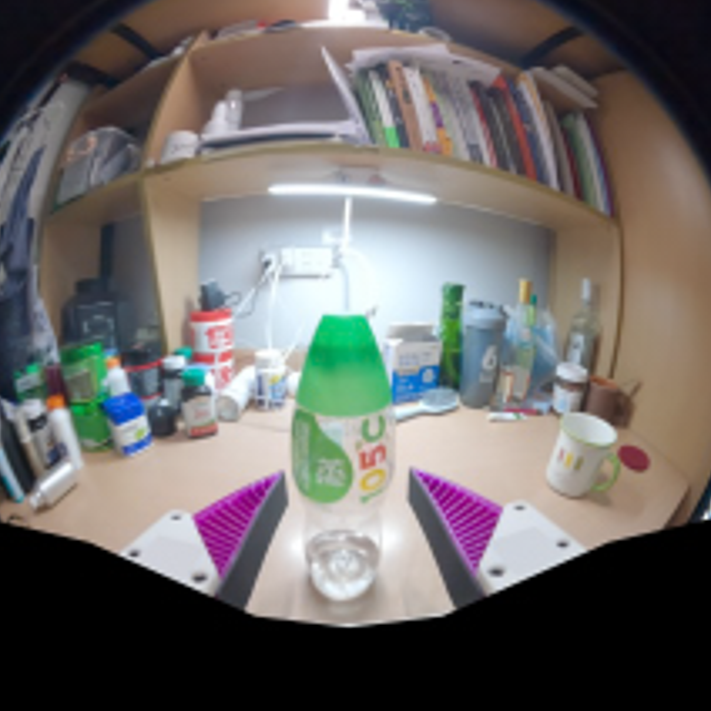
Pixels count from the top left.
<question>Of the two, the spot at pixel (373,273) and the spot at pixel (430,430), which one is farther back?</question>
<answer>spot at pixel (373,273)</answer>
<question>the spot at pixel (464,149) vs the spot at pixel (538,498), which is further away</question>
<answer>spot at pixel (464,149)</answer>
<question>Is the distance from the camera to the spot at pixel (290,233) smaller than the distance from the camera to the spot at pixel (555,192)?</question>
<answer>Nope</answer>
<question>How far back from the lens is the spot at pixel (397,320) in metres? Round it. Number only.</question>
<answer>0.81</answer>
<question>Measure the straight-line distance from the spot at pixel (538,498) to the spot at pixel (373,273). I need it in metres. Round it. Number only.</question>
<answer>0.66</answer>
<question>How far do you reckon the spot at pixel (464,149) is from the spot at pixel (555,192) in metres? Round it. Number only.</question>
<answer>0.19</answer>
